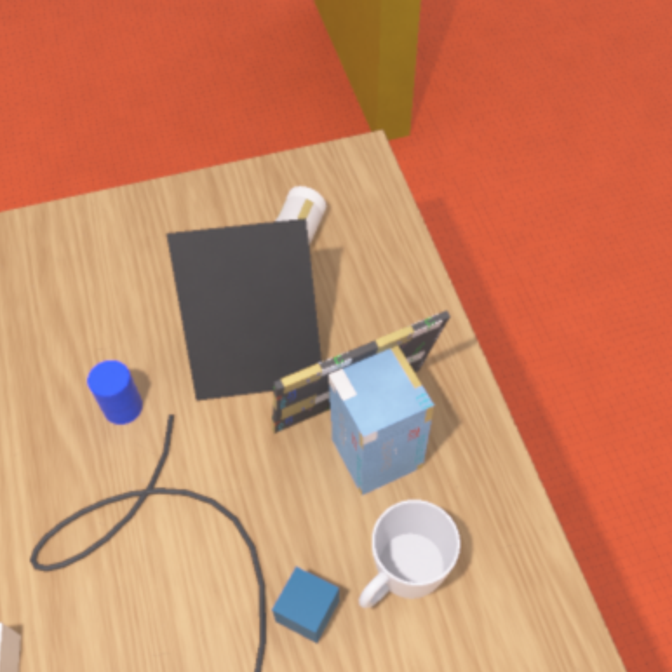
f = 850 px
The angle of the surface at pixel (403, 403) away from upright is 90°.
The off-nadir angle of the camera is 33°.
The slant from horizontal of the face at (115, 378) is 1°.
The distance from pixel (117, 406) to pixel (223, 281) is 16.6 cm.
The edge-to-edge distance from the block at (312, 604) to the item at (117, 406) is 24.7 cm.
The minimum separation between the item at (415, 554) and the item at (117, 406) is 28.7 cm.
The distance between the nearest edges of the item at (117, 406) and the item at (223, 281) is 5.6 cm.
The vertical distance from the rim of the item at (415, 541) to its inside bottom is 6.8 cm.
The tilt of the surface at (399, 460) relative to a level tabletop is 90°.
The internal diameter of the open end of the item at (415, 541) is 7.5 cm.
